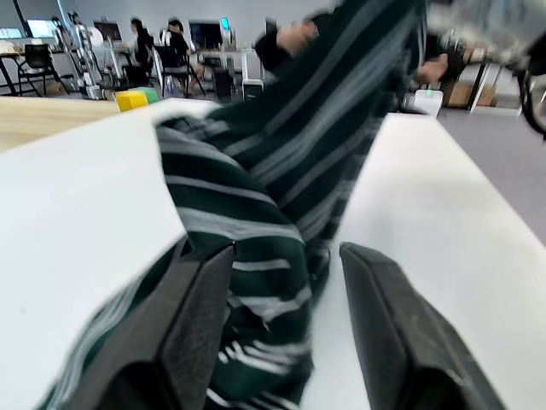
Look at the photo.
Q1. Between the spot at (223, 307) and the spot at (275, 392), what's the distance? Report lengths in cm. No need to be exact.
A1. It comes to 7cm.

Q2. Depth estimate for the spot at (172, 278), please. Report lengths in cm. No need to be exact.
A2. Estimated at 7cm.

Q3. Quick one: depth of the spot at (209, 272)? Report lengths in cm. No need to be exact.
A3. Somewhere near 8cm.

Q4. Give me the range from the camera to the spot at (275, 392). Report lengths in cm. No need to be exact.
A4. Estimated at 12cm.

Q5. Can you measure the spot at (172, 278) to the spot at (264, 320)? Report lengths in cm. No need to be exact.
A5. I'd say 8cm.

Q6. Which is nearer to us in this shot, the spot at (191, 337) or the spot at (264, 320)?
A6. The spot at (191, 337) is closest.

